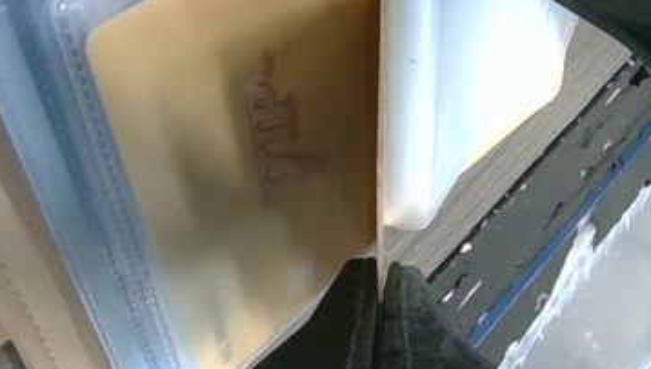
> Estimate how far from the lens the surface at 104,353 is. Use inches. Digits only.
5.2
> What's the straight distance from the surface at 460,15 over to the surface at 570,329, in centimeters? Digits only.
28.6
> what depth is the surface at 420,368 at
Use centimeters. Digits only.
9.0
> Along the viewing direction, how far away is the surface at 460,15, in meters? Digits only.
0.163
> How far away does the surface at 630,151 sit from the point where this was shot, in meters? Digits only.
0.328
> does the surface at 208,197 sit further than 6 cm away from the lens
Yes.
